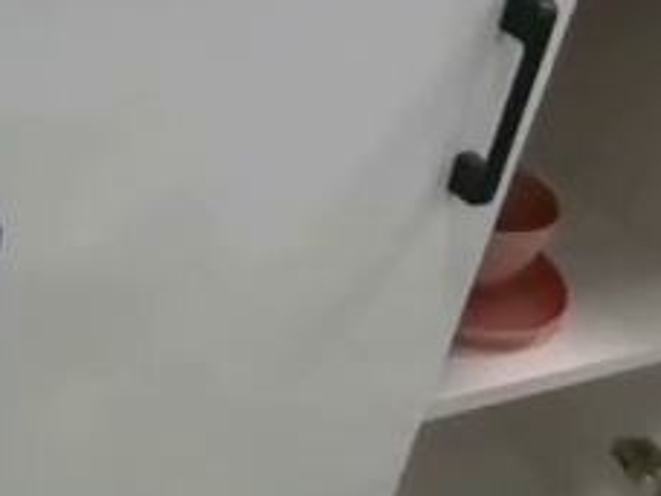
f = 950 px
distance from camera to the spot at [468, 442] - 980 mm.
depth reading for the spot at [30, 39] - 308 mm.
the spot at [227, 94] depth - 362 mm.
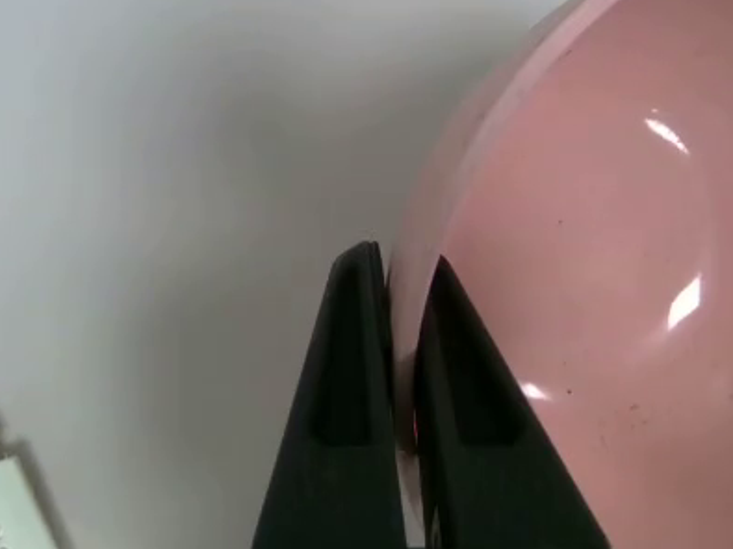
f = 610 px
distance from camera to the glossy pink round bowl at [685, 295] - 160 mm.
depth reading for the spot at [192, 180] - 177 mm.
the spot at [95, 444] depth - 151 mm.
